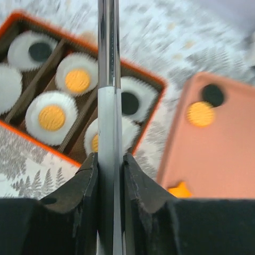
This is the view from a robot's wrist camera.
Query: Which way should I jog the tool to line it up with the salmon tray at pixel (x=236, y=154), left or right? Tell me briefly.
Result: Confirmed: right.
Query: Give the along-axis distance from the fingertip plane to the salmon tray at pixel (x=236, y=154). Tell me briefly.
Result: Approx. 149mm.
